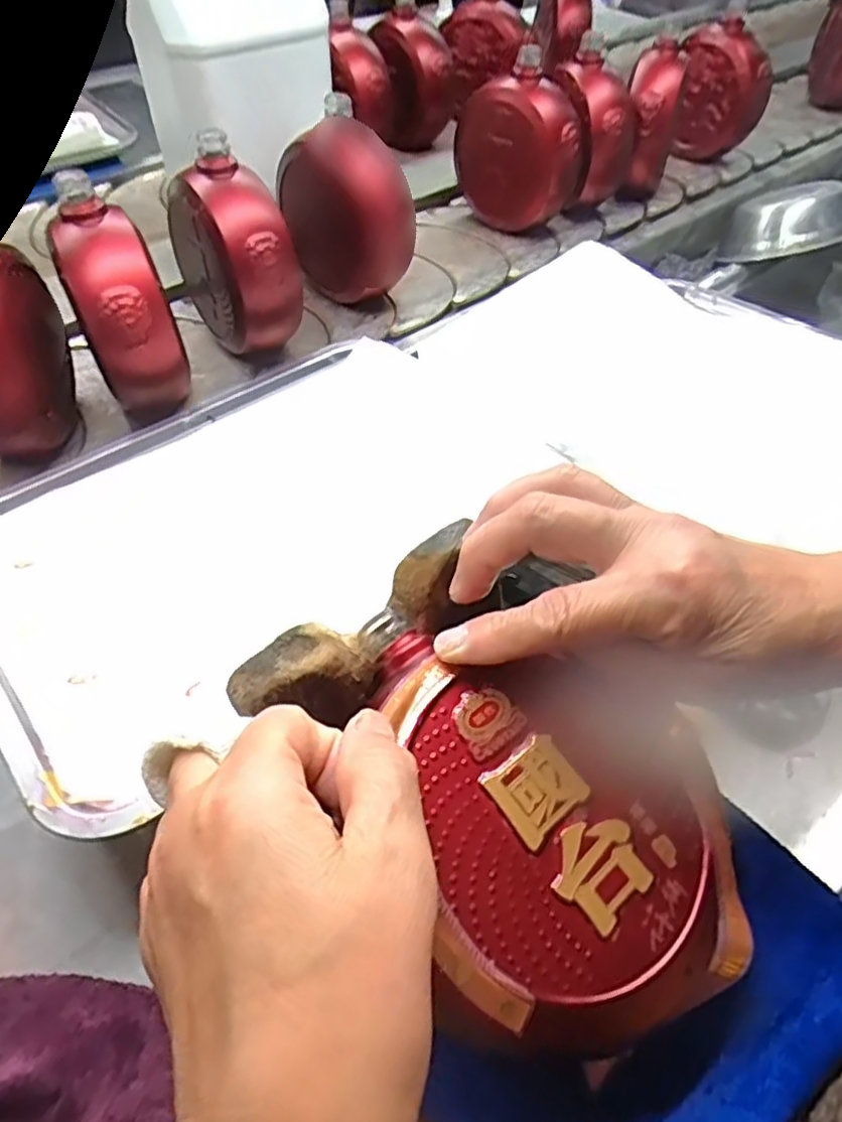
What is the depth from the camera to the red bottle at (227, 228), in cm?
53.8
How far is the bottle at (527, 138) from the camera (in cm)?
70.7
